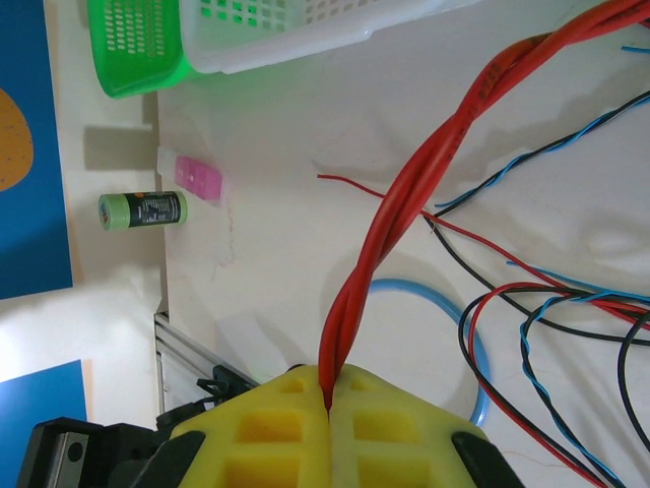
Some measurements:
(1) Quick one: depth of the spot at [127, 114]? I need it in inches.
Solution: 25.2 inches.
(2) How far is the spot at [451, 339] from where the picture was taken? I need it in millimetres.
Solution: Around 309 millimetres.
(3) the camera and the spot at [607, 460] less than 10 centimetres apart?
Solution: no
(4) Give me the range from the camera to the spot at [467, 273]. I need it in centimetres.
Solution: The spot at [467, 273] sits about 29.4 centimetres away.
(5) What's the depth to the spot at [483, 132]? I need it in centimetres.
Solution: Somewhere near 27.3 centimetres.
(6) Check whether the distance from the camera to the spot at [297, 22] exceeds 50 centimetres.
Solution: no
